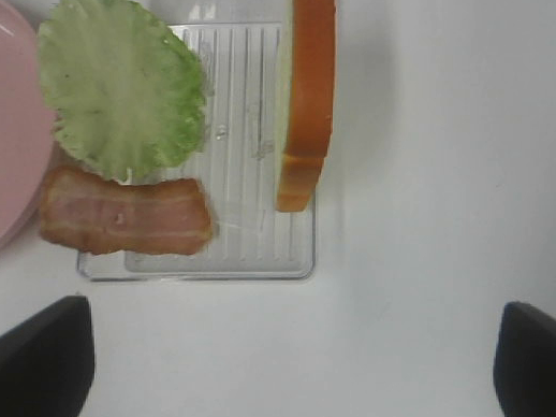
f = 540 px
camera frame (x forward, y right, z up): where is the bread slice relative to the fingertip point, in mm? 94, 3, 94
